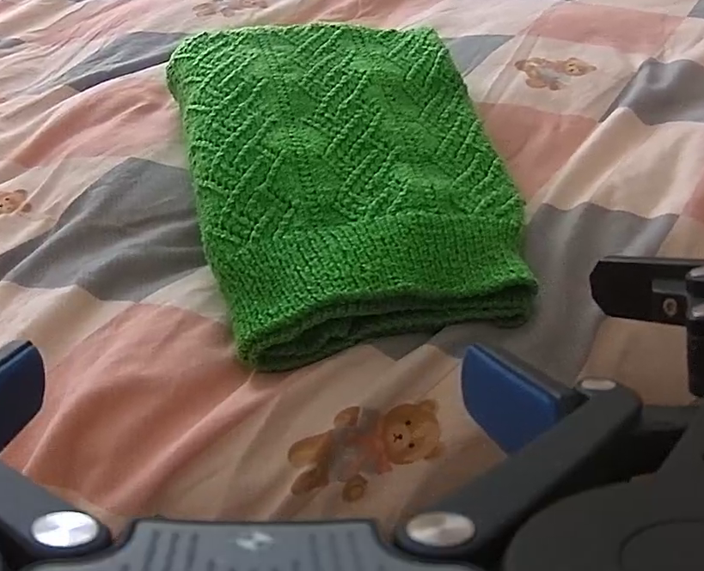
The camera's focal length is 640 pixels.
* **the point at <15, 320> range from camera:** 33.6 cm.
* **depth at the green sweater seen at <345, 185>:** 36.4 cm.
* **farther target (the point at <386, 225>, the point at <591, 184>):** The point at <591, 184>.
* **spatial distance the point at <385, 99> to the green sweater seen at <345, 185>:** 8.7 cm.
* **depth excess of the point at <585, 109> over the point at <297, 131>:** 9.4 cm.
